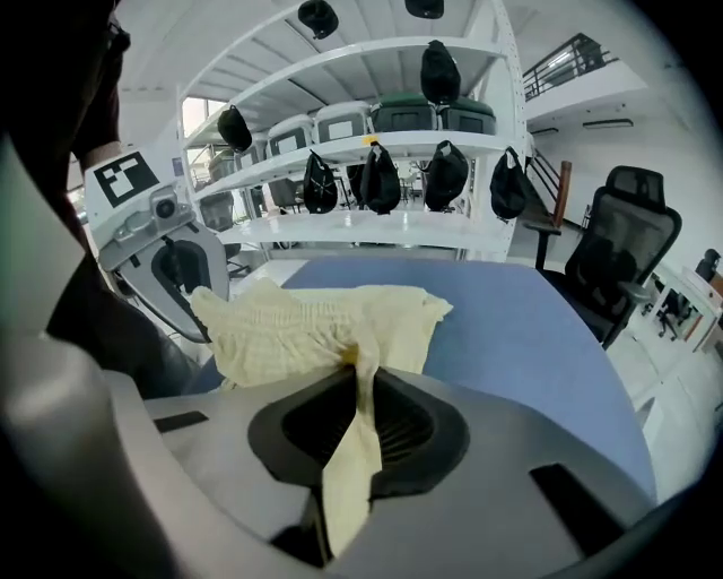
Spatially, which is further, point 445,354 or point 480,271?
point 480,271

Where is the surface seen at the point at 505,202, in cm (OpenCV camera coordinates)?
(53.0, -30.1, 49.7)

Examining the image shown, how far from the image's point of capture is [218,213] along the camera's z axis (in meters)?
1.541

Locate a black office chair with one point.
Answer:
[633, 227]

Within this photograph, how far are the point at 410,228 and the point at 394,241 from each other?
111mm

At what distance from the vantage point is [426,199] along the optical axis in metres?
0.598

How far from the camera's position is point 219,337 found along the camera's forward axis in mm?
107

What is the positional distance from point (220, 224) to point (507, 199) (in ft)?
8.124

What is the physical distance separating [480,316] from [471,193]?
117.9 centimetres

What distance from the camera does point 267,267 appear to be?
1.666 meters

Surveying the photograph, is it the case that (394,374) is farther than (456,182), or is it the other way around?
(456,182)

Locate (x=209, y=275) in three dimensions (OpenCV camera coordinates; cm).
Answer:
(-12.7, -0.7, 11.3)

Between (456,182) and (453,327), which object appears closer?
(453,327)

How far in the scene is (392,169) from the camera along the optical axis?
0.568 metres

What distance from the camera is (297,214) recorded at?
1.371 meters

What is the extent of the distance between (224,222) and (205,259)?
2195mm

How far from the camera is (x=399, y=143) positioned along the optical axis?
1.726 feet

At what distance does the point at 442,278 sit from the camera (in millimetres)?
340
